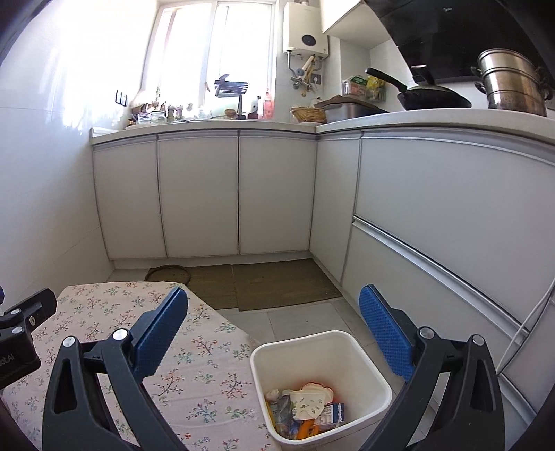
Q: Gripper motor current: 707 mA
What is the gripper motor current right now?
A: The gripper motor current is 707 mA.
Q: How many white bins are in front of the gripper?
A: Just one
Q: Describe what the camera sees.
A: This is a kitchen seen from a low angle, with pale cabinets under a counter and a bright window behind it. A white bin holding some wrappers and other small items sits in front, next to a surface covered with a floral cloth. Black and blue gripper fingers show at the bottom of the view.
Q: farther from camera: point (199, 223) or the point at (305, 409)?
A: point (199, 223)
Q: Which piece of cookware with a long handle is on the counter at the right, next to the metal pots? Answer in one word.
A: Pan
